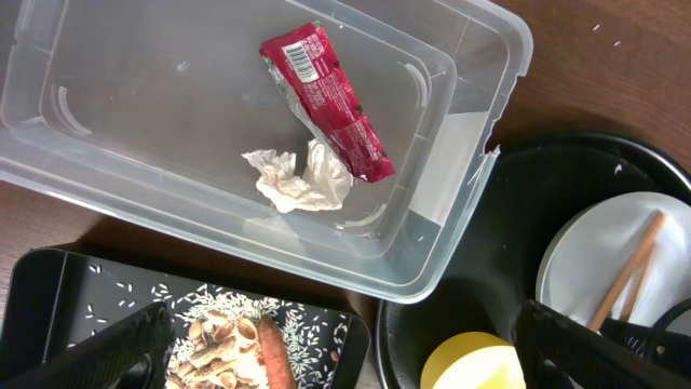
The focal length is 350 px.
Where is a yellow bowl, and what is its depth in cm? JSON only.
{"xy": [473, 361], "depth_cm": 30.2}
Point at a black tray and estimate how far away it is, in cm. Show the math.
Location: (557, 174)
Opposite edges: (376, 342), (639, 143)
Size in the image = sqrt((639 - 376)^2 + (342 - 143)^2) = 330 px
Actual size ≈ 31.0 cm
Depth = focal length * actual size / size in the image = 350 * 31.0 / 330 = 32.9 cm
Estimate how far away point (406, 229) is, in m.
0.285
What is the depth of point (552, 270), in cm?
34.4
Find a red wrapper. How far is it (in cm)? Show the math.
Location: (298, 52)
Opposite edges: (287, 32), (362, 179)
Size in the image = sqrt((362 - 287)^2 + (179 - 32)^2) = 165 px
Actual size ≈ 12.8 cm
Depth = focal length * actual size / size in the image = 350 * 12.8 / 165 = 27.2 cm
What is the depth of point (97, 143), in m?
0.278
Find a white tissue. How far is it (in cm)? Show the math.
Location: (315, 192)
Opposite edges: (257, 187), (347, 170)
Size in the image = sqrt((347 - 257)^2 + (187 - 170)^2) = 92 px
Actual size ≈ 7.3 cm
Depth = focal length * actual size / size in the image = 350 * 7.3 / 92 = 27.8 cm
